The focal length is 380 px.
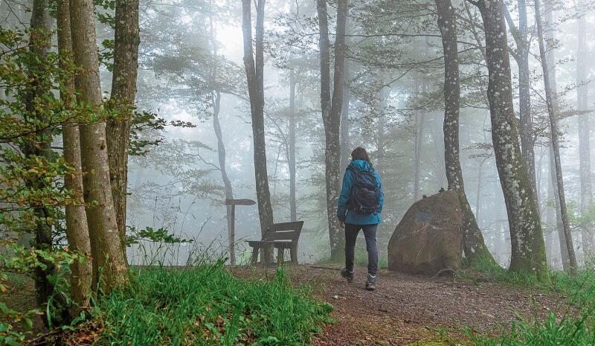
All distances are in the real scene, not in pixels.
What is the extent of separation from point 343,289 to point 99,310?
3773mm

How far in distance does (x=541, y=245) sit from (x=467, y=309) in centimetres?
273

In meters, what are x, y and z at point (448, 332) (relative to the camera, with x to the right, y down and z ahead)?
(1.57, 1.65, 3.94)

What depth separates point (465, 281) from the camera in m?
7.01

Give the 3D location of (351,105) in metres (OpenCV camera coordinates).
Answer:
(4.42, -5.55, 31.23)

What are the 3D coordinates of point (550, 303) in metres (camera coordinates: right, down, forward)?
(3.78, 1.95, 5.71)

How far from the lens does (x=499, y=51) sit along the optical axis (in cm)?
742

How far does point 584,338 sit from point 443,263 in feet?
16.2

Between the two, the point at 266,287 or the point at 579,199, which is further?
the point at 579,199

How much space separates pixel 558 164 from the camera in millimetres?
9289

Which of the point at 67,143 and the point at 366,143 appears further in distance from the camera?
the point at 366,143

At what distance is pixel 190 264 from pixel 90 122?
1972 mm

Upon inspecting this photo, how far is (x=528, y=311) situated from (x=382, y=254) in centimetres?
1455

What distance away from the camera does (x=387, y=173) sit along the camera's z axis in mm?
21469

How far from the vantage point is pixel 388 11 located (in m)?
11.8

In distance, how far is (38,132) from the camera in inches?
98.3

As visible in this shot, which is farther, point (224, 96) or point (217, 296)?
point (224, 96)

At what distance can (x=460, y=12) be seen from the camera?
38.1ft

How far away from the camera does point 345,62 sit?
20844 mm

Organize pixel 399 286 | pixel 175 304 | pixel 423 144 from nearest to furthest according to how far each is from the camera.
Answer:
1. pixel 175 304
2. pixel 399 286
3. pixel 423 144

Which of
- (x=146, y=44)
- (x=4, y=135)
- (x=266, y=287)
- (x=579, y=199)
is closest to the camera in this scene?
(x=4, y=135)

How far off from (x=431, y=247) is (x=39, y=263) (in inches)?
275

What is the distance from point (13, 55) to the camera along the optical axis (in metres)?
2.82
